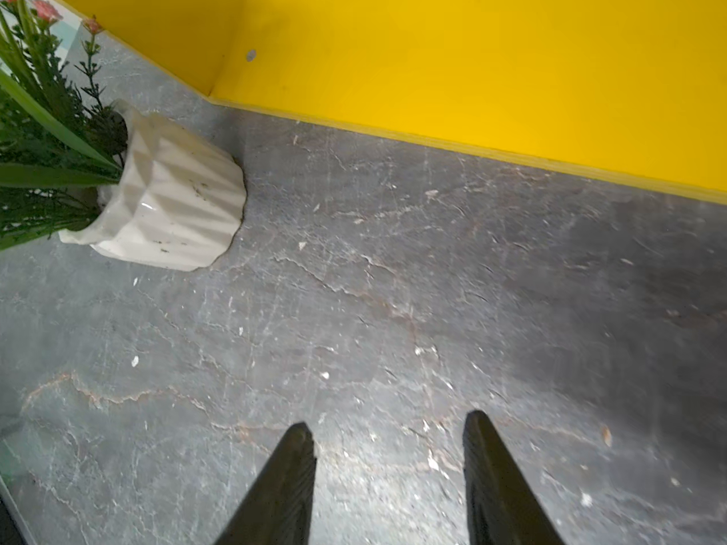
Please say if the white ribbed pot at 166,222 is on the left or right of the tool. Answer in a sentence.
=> The answer is left.
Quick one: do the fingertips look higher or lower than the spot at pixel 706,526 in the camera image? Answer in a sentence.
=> In the camera image, the fingertips appear higher than the spot at pixel 706,526.
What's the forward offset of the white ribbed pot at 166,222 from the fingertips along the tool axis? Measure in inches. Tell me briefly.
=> Around 5.7 inches to go.
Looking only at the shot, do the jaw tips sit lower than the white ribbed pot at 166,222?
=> Yes.
